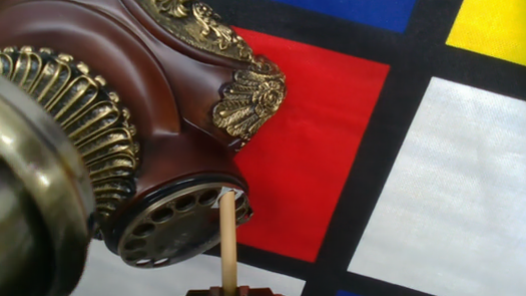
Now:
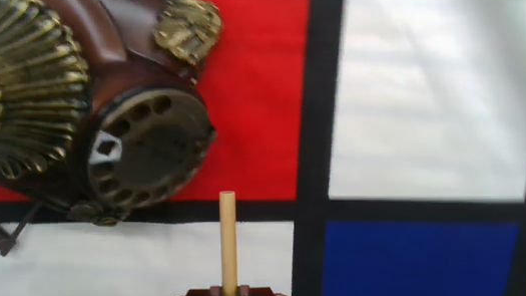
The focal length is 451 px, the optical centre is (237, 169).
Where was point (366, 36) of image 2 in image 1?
[433, 135]
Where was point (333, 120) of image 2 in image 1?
[373, 205]
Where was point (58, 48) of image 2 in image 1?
[112, 136]
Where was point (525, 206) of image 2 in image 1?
out of view
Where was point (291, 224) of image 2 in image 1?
[302, 283]
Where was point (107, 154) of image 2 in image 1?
[141, 234]
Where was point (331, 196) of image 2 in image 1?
[349, 270]
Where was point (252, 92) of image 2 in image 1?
[299, 160]
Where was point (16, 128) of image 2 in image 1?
hidden
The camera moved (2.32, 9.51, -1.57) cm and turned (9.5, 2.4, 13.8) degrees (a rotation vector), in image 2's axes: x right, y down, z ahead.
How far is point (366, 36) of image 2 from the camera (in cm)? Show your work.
Same point in image 1: (433, 135)
Lens distortion: small
With the camera's turn undone = (433, 135) rotated by (-9.5, -2.4, -13.8) degrees = (405, 167)
Parallax in y = 167 − 36 = 131 px
Pixels from centre = 167 − 169 = -2 px
Depth = (focal length × move down − pixels from centre × move ahead) ÷ parallax = (451 × 9.51 − (-2) × (-1.57)) ÷ 131 = (4289.01 − 3.14) ÷ 131 = 4285.87 ÷ 131 = 32.7 cm
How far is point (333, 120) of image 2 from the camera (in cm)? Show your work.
Same point in image 1: (373, 205)
Lens distortion: small
With the camera's turn undone = (373, 205) rotated by (-9.5, -2.4, -13.8) degrees = (369, 248)
Parallax in y = 248 − 120 = 128 px
Pixels from centre = 248 − 169 = 79 px
Depth = (focal length × move down − pixels from centre × move ahead) ÷ parallax = (451 × 9.51 − 79 × (-1.57)) ÷ 128 = (4289.01 − (-124.03)) ÷ 128 = 4413.04 ÷ 128 = 34.5 cm
